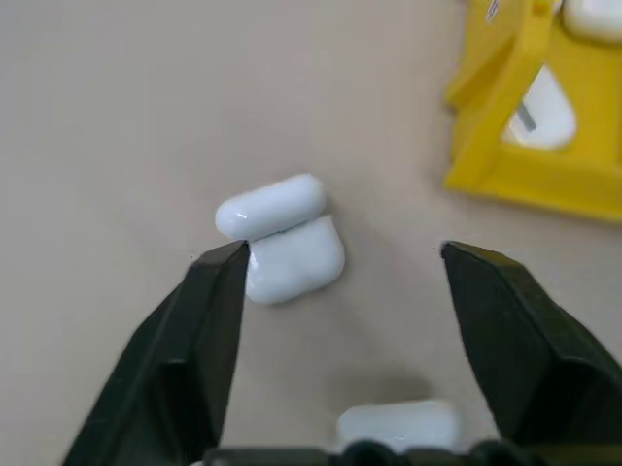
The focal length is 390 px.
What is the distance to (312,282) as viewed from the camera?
0.531 ft

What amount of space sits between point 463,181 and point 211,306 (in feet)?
0.413

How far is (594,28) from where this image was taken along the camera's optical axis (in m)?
0.194

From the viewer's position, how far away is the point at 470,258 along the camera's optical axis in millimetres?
88

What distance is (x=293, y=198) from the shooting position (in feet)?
0.511

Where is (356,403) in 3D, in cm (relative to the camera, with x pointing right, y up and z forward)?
(1.9, -7.1, 15.8)

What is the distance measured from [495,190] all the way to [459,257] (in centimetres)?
8.3

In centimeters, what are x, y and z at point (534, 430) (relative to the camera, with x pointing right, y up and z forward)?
(4.0, -3.5, 6.6)

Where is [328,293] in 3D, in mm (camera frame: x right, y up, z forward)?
(8, -26, 169)

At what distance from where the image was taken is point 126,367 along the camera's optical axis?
0.204ft

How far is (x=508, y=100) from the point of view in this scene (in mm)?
134

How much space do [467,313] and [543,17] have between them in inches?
4.18

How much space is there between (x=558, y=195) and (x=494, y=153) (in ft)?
0.137

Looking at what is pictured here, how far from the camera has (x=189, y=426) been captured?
6.7 cm

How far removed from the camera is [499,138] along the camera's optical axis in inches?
5.68

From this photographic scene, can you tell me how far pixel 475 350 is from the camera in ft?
0.270

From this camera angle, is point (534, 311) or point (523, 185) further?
point (523, 185)

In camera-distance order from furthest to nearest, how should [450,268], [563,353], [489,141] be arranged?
[489,141], [450,268], [563,353]

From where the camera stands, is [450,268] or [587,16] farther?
[587,16]

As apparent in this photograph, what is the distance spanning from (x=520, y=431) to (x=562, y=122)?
159 millimetres

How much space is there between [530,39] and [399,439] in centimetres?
15.0

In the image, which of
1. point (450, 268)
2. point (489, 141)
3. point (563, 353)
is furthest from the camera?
point (489, 141)

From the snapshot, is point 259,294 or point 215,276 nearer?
point 215,276
